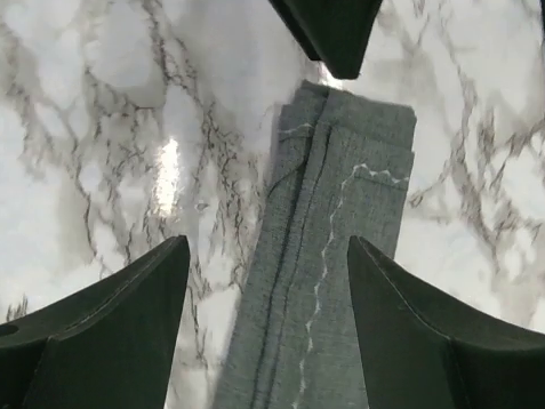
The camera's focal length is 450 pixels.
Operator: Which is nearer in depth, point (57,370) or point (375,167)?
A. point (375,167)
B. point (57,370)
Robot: B
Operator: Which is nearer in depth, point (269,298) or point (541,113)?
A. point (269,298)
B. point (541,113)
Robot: A
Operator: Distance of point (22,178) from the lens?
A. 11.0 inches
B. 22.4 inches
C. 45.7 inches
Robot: A
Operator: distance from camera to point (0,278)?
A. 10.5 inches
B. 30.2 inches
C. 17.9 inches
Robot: A
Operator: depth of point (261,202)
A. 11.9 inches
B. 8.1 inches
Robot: A
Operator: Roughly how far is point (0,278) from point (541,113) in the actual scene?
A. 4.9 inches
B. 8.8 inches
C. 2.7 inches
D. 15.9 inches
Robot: D
